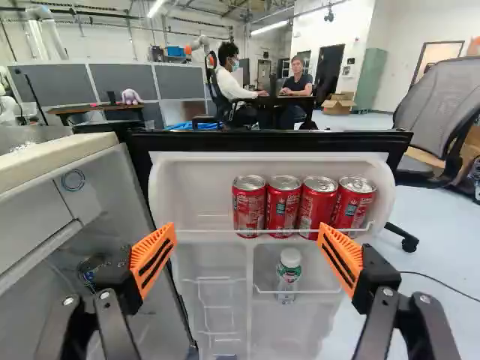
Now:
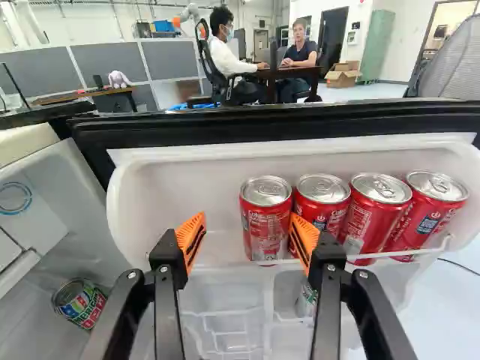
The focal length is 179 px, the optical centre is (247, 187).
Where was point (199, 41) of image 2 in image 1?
[207, 69]
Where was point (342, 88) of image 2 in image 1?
[337, 115]
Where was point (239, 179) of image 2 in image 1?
[233, 176]
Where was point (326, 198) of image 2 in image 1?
[286, 188]
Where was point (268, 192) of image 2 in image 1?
[251, 183]
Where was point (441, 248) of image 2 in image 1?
[366, 229]
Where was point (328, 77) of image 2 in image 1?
[324, 105]
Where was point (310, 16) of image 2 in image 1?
[309, 51]
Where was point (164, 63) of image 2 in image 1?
[174, 85]
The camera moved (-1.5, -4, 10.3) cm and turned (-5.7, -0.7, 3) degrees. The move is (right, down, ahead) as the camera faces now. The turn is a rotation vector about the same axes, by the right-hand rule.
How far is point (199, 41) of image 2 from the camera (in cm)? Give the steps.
In image 1: (207, 69)
Lens distortion: small
With the camera's turn undone = (207, 69) rotated by (5.7, 0.7, -3) degrees = (199, 44)
Disparity in y = 44 - 41 = 3 px, too small to triangulate
Depth by eye ≈ 185.0 cm
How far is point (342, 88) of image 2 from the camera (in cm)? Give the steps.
In image 1: (337, 115)
Lens distortion: small
With the camera's turn undone = (337, 115) rotated by (5.7, 0.7, -3) degrees = (340, 88)
Disparity in x = 340 - 342 = -2 px, too small to triangulate
Depth by eye ≈ 548.5 cm
